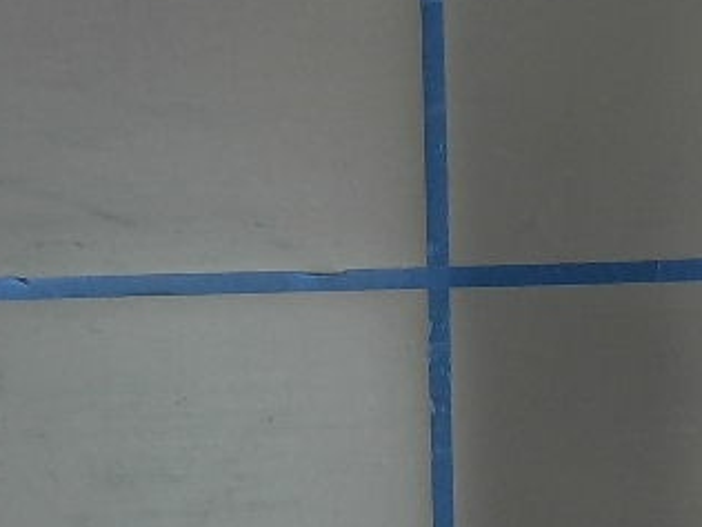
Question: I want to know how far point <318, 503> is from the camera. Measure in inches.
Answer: 19.0 in

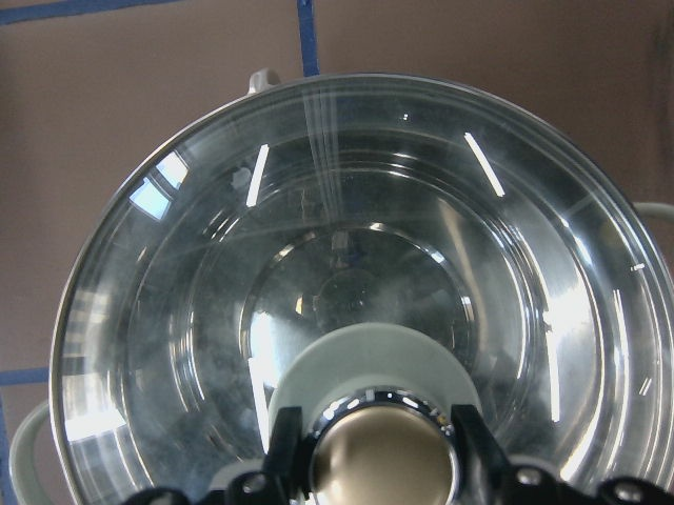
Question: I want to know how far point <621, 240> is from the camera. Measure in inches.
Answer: 7.2 in

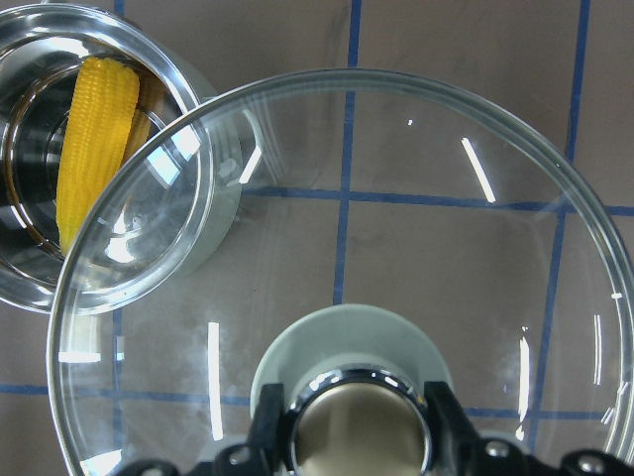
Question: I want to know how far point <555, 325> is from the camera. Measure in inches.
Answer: 19.5 in

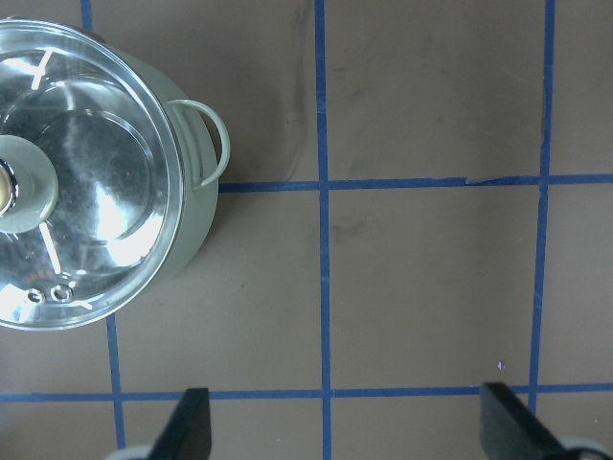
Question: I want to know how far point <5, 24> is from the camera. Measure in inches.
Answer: 13.0 in

